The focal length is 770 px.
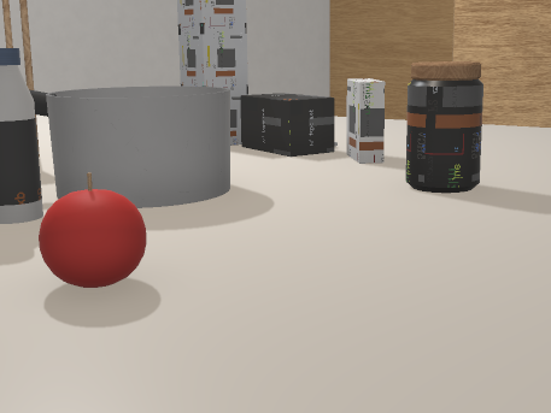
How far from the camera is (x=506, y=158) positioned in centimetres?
91.3

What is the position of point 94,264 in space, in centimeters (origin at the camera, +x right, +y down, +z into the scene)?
(-10.0, 3.2, 42.8)

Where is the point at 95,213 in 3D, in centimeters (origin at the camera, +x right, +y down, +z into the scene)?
(-9.9, 0.4, 42.8)

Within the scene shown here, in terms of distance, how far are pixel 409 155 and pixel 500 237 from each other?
0.632ft

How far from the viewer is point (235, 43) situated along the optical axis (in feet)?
3.417

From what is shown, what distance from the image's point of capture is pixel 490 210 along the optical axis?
64.0 centimetres

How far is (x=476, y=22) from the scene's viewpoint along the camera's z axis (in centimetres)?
202.3

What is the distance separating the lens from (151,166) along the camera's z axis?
2.176ft

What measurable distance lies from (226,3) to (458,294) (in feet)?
2.278

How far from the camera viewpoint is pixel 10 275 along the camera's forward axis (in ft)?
1.577

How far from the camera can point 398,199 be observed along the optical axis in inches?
27.13

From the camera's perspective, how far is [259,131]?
1.003 meters

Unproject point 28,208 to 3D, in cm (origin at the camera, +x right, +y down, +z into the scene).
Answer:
(-19.9, 0.2, 62.4)

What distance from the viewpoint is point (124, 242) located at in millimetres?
433

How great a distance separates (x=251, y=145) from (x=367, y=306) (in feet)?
2.072

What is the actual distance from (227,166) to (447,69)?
22.0 cm

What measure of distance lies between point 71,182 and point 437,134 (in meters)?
0.329
